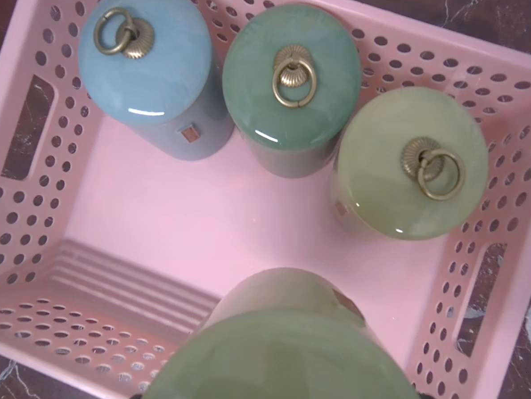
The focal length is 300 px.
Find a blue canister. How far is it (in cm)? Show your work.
Location: (144, 63)
Opposite edges: (87, 92), (212, 59)
Size in pixels = sqrt((212 - 87)^2 + (92 - 59)^2) = 129 px
Actual size ≈ 7.6 cm
Distance from the camera = focal length * actual size / size in pixels = 300 * 7.6 / 129 = 17.7 cm
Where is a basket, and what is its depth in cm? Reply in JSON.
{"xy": [11, 234], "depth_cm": 21.9}
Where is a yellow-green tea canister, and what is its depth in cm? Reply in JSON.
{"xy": [275, 392], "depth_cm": 6.8}
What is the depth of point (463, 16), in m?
0.252
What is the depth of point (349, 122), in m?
0.182
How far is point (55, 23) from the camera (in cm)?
20.3
